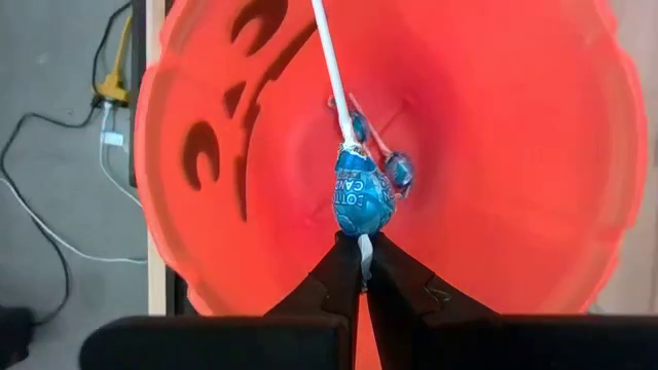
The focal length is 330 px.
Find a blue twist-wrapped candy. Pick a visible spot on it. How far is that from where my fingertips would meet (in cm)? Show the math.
Where the fingertips would meet: pixel (362, 246), depth ~ 11.0 cm
Blue twist-wrapped candy: pixel (364, 195), depth ~ 10.0 cm
Ahead = object depth - fingertip depth = 10.0 - 11.0 = -1.0 cm
Right of the fingertips ~ 0.0 cm
Down from the fingertips ~ -1.7 cm
Total distance = sqrt(ahead**2 + right**2 + down**2) = sqrt((-1.0)**2 + 0.0**2 + (-1.7)**2) = 2.0 cm
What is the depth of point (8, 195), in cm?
108.5
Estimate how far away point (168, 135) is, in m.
0.126
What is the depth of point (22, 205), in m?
1.088
